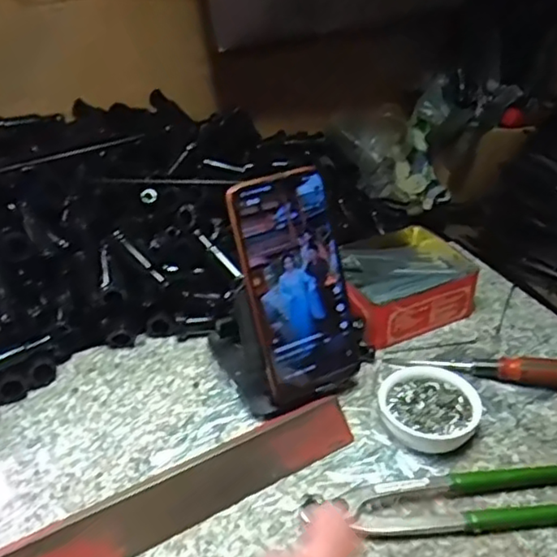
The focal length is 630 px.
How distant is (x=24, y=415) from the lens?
1.638 feet

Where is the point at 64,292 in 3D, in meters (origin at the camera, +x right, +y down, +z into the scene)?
(-0.185, 0.012, 0.552)

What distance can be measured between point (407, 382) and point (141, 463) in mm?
207

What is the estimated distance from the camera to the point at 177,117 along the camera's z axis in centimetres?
74.1

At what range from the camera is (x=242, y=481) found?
44.4 centimetres

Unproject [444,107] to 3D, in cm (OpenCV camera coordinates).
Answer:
(21.0, -21.7, 79.6)

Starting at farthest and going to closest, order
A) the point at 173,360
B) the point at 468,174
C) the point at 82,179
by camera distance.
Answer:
the point at 468,174 > the point at 82,179 > the point at 173,360

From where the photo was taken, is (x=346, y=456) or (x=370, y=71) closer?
(x=346, y=456)

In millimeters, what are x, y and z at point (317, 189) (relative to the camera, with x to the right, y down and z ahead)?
(29, -66, 471)

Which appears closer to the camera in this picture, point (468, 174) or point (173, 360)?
point (173, 360)

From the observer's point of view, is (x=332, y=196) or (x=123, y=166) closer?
(x=123, y=166)

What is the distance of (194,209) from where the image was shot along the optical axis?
0.590 m

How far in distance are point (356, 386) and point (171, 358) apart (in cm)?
16.3

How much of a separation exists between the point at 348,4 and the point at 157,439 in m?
0.491

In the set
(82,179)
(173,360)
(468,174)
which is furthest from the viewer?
(468,174)

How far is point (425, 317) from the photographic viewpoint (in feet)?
1.840

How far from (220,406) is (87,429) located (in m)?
0.102

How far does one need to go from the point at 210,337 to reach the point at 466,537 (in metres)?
0.265

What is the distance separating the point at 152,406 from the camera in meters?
0.505

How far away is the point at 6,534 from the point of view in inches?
16.22

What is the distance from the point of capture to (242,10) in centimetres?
64.2

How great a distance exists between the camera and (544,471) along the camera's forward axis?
436 mm

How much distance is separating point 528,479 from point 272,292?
22.1cm
